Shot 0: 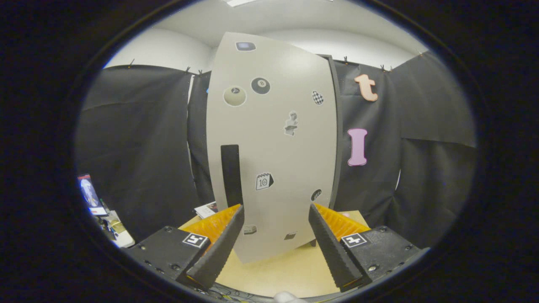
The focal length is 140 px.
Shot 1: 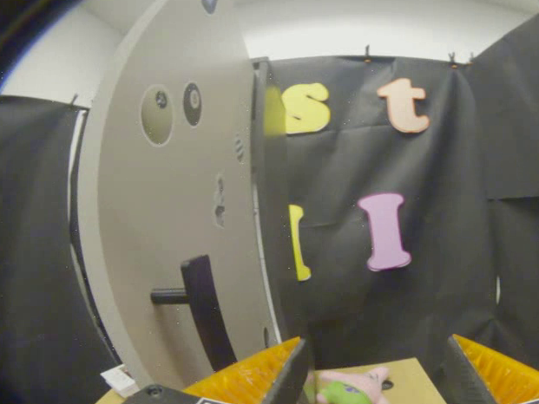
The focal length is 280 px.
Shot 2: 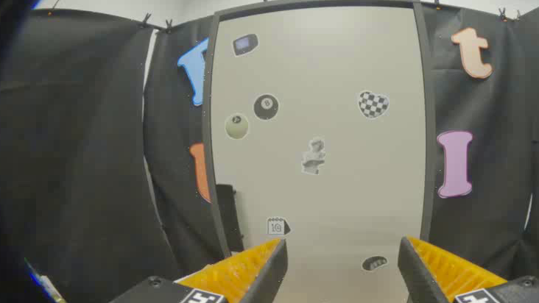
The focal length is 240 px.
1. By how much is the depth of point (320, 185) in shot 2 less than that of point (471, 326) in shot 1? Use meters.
0.417 m
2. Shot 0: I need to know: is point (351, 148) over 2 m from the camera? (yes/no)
no
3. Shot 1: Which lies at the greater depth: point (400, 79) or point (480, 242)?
point (400, 79)
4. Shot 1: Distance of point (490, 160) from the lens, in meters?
0.790 m
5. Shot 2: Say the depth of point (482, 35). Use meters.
0.666 m
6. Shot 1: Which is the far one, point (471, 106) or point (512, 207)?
point (471, 106)
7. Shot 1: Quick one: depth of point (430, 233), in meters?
0.891 m
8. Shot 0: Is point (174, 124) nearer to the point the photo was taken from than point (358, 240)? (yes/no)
no
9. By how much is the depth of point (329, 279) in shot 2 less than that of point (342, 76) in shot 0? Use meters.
0.422 m
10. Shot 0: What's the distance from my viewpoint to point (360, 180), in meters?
0.905 m
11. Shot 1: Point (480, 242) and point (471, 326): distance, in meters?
0.399 m
